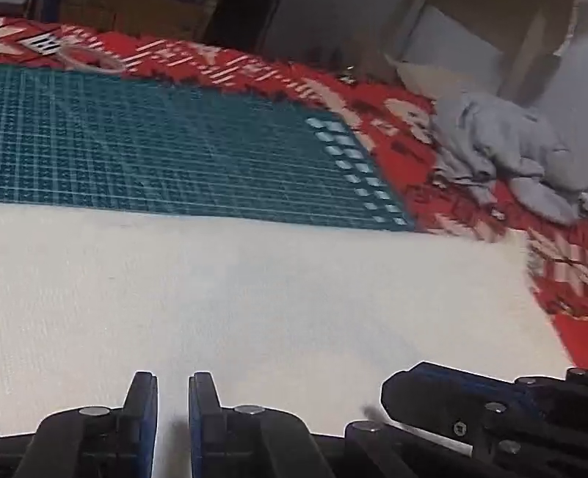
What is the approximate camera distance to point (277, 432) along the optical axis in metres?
0.097

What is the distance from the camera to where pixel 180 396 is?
0.607 feet

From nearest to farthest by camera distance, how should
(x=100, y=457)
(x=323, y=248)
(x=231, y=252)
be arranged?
(x=100, y=457) → (x=231, y=252) → (x=323, y=248)

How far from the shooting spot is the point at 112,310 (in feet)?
0.653

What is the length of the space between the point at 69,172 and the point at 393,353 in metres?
0.190

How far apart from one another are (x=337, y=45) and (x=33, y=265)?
166.3cm

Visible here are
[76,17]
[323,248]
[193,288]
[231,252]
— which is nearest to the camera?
[193,288]

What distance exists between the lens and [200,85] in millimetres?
420

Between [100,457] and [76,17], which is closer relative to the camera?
[100,457]

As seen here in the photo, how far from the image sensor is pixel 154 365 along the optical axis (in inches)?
7.47

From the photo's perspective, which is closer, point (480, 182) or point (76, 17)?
point (480, 182)

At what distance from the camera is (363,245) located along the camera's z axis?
0.989 feet

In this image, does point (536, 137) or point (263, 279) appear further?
point (536, 137)

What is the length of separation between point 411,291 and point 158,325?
0.144 meters

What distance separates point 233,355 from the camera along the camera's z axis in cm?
20.9

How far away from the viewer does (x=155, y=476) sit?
0.523 ft

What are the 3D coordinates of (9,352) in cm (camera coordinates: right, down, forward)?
(-9.6, 3.9, 16.5)

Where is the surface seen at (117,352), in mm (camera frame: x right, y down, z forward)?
(-63, 41, 186)

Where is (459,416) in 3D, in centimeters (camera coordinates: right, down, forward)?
(6.1, 6.2, 18.3)

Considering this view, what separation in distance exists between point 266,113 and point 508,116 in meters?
0.285

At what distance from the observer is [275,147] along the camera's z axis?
381 mm

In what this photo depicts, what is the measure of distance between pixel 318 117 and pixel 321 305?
0.234 m

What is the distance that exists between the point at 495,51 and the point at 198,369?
0.734m
